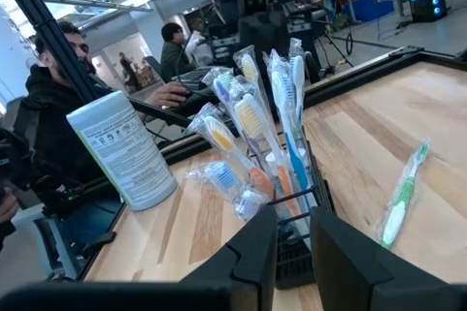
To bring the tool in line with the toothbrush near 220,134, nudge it left.
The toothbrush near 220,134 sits 0.233m from the camera.
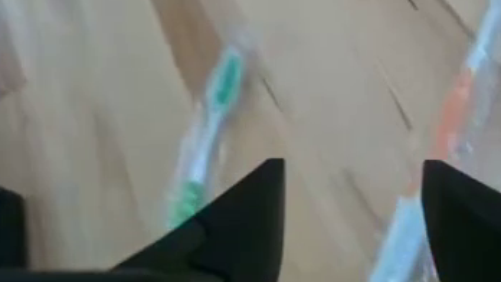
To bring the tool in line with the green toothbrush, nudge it left.
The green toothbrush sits 0.228m from the camera.
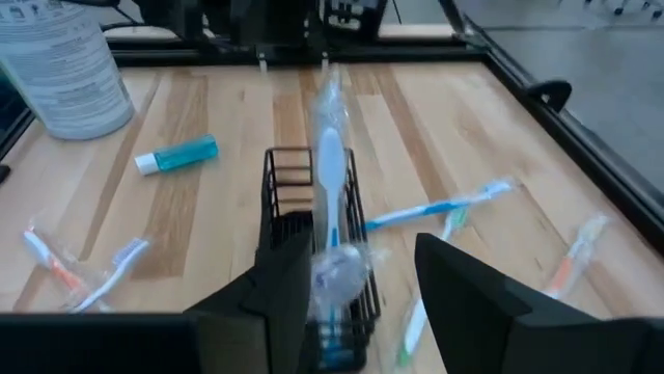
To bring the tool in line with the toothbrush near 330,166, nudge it left.
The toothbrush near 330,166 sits 0.167m from the camera.
